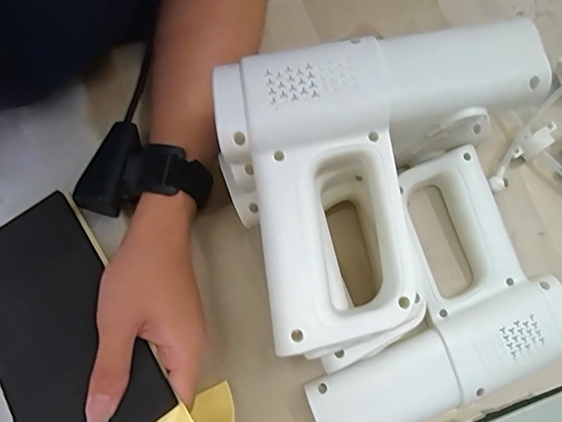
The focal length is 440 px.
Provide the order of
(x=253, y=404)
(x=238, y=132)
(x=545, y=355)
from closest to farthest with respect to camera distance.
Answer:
(x=238, y=132)
(x=545, y=355)
(x=253, y=404)

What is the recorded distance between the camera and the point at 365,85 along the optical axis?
0.837ft

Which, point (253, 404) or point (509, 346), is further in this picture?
point (253, 404)

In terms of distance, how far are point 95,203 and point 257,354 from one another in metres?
0.170

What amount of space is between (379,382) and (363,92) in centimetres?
20.2

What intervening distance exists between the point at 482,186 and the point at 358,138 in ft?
0.453

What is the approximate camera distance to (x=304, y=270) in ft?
0.835

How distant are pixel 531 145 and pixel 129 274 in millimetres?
327

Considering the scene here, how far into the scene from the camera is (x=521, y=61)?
0.258 m

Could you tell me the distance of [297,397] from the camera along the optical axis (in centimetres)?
33.7

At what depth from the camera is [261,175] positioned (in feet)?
0.869

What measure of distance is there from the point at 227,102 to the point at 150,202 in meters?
0.106

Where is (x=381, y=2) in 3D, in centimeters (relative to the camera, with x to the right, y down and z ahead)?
(9.6, -19.3, 40.3)

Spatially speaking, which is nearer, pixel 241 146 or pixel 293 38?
pixel 241 146

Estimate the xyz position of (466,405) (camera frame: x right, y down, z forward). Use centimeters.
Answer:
(13.5, 14.0, 29.7)

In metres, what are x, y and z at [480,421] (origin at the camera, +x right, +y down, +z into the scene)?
(0.150, 0.157, 0.306)

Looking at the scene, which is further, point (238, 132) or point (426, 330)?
point (426, 330)

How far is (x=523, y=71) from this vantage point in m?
0.257

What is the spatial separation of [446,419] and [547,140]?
23.6 centimetres

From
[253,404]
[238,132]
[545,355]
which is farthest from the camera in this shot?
[253,404]

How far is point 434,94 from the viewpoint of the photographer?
0.265 m

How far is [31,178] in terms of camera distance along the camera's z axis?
0.403 meters

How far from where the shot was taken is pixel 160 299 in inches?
11.87
